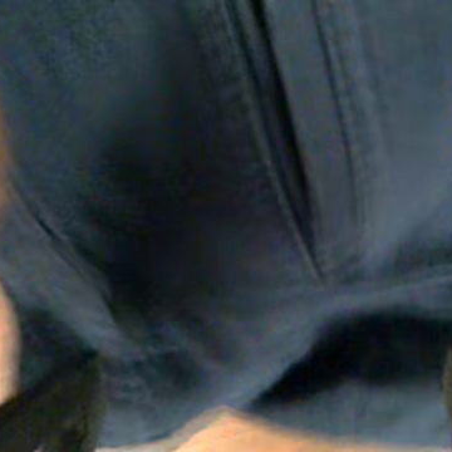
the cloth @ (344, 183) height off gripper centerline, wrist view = Up 0.5in.
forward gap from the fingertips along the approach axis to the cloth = 3.5in.
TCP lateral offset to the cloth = Right 1.1in.
